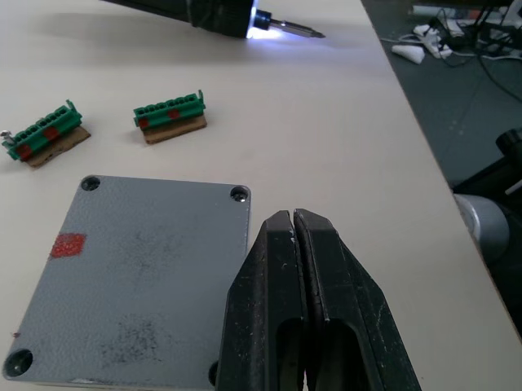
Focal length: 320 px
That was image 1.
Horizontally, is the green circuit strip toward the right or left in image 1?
left
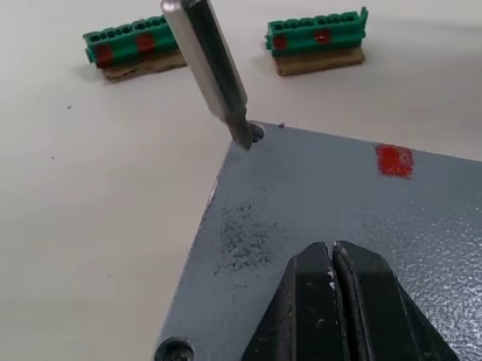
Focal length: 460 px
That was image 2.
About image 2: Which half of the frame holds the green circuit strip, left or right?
right
